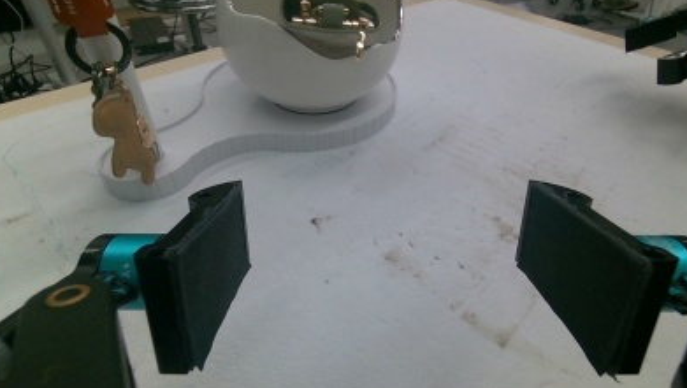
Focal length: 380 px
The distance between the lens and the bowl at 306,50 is 23.8cm.
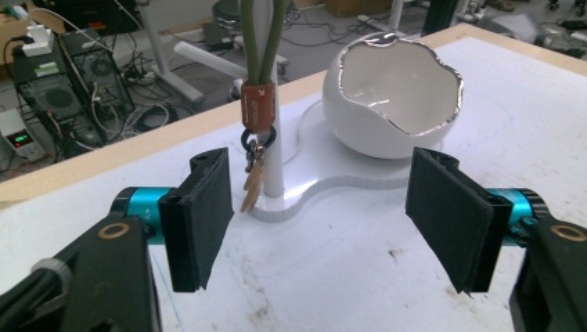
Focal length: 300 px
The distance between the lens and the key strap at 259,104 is 20.6cm.
